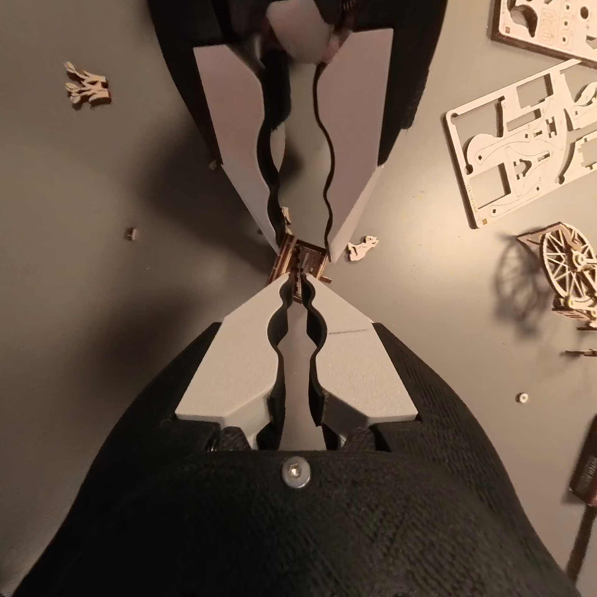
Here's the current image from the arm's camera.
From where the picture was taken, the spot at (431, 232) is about 0.196 meters away.
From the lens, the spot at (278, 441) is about 0.190 meters away.
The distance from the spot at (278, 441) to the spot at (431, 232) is 0.200 meters.
